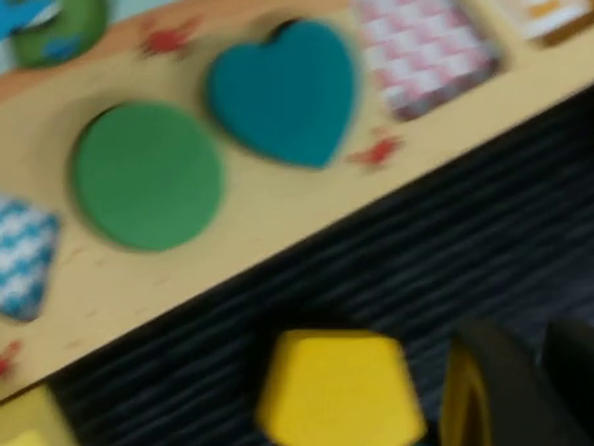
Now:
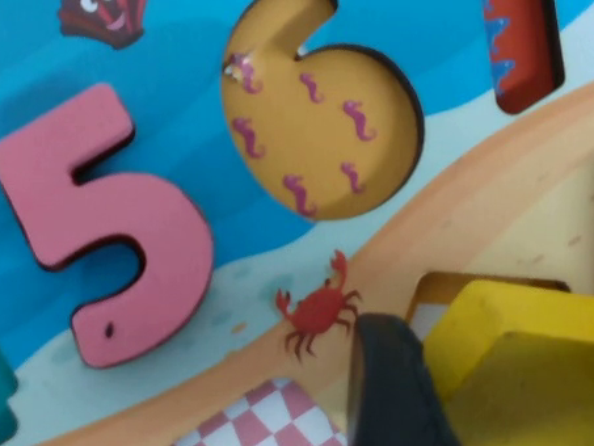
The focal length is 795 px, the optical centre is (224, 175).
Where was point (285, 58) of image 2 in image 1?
out of view
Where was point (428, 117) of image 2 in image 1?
out of view
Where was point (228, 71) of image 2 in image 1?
out of view
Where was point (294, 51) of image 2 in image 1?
out of view
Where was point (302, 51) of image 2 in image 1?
out of view
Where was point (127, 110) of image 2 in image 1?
out of view
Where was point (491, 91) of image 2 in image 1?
out of view
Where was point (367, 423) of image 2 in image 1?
on the gripper
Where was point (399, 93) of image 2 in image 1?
out of view
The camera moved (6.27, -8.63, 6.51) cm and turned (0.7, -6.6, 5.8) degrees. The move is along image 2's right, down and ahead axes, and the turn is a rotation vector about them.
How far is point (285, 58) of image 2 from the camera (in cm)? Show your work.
Same point in image 1: out of view, so can't triangulate
Estimated depth ≈ 12.9 cm
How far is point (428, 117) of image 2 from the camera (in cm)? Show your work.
Same point in image 1: out of view, so can't triangulate
Estimated depth ≈ 12.8 cm
